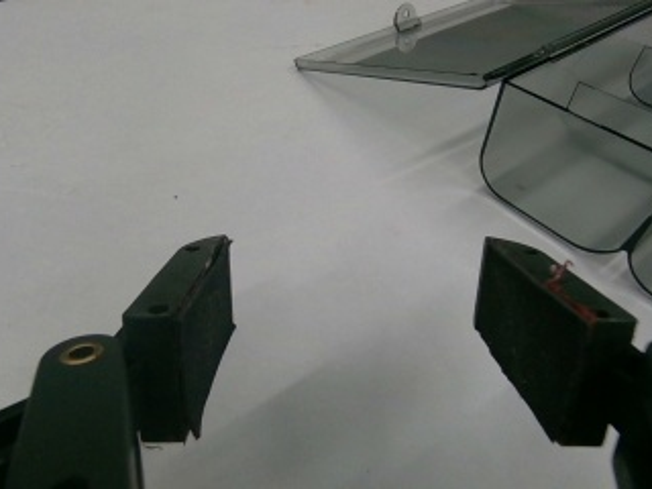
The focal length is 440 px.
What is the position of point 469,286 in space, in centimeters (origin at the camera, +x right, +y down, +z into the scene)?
(4.7, 1.4, 14.7)

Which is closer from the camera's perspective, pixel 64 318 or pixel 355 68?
pixel 64 318

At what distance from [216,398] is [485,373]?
0.247 feet

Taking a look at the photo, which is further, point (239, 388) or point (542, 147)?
point (542, 147)

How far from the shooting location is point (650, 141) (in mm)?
204

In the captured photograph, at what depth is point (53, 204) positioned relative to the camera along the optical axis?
167 mm

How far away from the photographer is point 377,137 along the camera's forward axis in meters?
0.203

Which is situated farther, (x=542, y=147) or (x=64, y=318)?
(x=542, y=147)

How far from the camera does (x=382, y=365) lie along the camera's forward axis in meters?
0.127

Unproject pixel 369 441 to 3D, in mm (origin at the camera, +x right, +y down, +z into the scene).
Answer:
(11, 50, 113)

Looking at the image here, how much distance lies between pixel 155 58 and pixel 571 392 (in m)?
0.260

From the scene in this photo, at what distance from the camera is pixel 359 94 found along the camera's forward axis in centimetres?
22.8

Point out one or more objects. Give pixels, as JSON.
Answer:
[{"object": "open lid", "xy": [471, 47]}]

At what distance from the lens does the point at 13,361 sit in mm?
123

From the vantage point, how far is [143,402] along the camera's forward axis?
0.069 metres

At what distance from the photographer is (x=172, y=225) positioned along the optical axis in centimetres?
16.1

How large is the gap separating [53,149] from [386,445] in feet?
0.593

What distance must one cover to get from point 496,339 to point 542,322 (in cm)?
1.6
